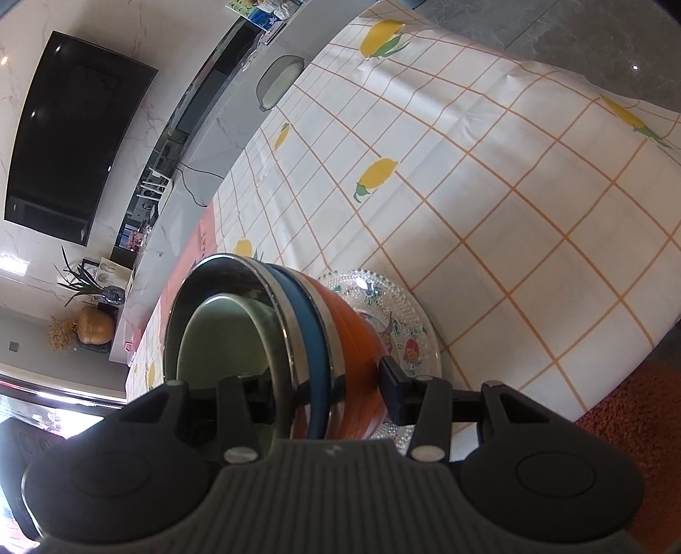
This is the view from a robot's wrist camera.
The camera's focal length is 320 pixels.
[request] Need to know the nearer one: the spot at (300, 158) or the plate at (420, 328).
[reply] plate at (420, 328)
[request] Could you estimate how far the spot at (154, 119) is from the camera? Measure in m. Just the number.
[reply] 1.313
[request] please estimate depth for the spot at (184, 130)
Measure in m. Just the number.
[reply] 1.464
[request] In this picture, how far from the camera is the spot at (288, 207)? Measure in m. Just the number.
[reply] 0.347
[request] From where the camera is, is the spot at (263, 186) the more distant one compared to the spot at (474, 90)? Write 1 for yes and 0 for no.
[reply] 1
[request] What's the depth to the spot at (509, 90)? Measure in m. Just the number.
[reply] 0.177
